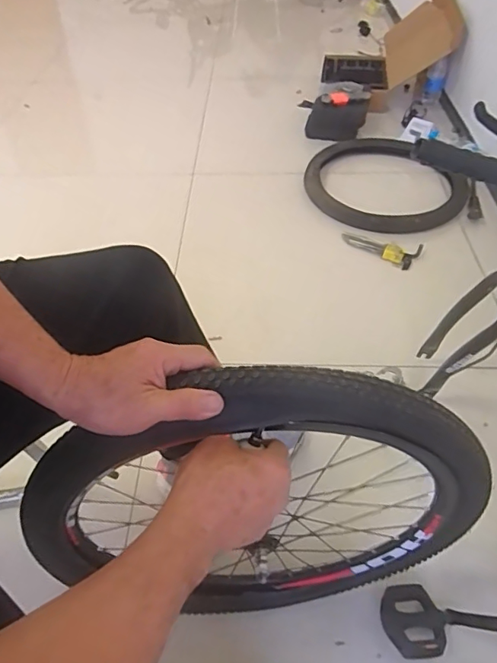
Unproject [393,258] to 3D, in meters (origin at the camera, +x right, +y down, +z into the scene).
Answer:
(0.380, -0.193, 1.304)

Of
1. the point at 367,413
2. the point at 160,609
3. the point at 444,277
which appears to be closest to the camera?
the point at 160,609

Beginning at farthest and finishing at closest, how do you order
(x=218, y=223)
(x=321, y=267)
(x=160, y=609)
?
1. (x=218, y=223)
2. (x=321, y=267)
3. (x=160, y=609)

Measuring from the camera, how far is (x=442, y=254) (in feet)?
4.223

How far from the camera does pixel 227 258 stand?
148.5 centimetres

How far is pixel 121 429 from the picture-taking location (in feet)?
1.307

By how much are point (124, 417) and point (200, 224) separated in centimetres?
122.7

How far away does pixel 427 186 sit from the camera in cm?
155.6

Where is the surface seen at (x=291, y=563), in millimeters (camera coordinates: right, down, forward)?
(65, 354, 767)

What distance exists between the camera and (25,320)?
377mm

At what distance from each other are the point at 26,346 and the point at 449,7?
2063 mm

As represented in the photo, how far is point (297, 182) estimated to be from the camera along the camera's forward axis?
1.530 m

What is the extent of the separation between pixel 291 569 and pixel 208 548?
0.475 meters

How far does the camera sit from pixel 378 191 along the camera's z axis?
5.216ft

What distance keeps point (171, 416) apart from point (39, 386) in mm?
104

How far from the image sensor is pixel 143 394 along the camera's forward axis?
0.391 meters

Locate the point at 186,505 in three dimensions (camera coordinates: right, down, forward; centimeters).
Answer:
(-4.3, 12.1, 34.7)

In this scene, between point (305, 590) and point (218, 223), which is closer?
point (305, 590)

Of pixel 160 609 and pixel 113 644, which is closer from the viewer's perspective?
pixel 113 644

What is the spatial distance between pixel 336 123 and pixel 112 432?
1581 mm

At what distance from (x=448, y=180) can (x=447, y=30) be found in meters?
0.737

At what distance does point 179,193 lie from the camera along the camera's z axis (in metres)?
1.687

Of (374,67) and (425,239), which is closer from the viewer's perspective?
(425,239)
